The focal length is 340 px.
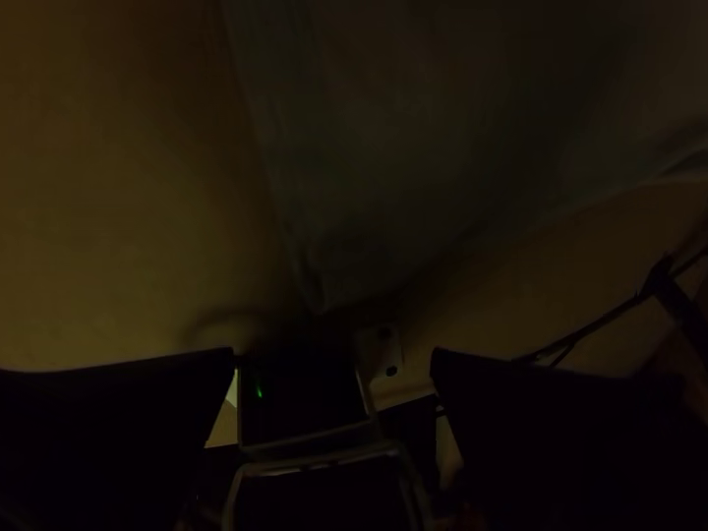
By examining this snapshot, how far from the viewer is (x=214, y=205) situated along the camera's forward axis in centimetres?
12.2

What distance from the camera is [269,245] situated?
139 millimetres

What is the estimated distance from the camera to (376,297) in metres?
0.171

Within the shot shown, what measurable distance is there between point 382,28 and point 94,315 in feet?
0.610

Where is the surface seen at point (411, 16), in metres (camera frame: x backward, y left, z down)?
(-0.093, -0.021, -0.086)

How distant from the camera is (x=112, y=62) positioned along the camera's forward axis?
0.078 m

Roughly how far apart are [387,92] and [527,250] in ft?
0.392

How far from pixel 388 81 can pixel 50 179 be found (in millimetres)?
139

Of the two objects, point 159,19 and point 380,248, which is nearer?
point 159,19

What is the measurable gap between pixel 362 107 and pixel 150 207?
0.090 m

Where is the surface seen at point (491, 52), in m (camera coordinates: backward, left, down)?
(-0.105, -0.054, -0.082)

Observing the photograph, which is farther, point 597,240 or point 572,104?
point 597,240

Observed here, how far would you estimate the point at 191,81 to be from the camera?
92 mm

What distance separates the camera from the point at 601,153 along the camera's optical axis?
14.4cm

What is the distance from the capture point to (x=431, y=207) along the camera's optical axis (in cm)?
14.4

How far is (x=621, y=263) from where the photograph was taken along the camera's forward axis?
21.1cm

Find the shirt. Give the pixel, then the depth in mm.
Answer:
(472, 128), 124 mm

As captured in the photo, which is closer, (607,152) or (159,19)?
(159,19)
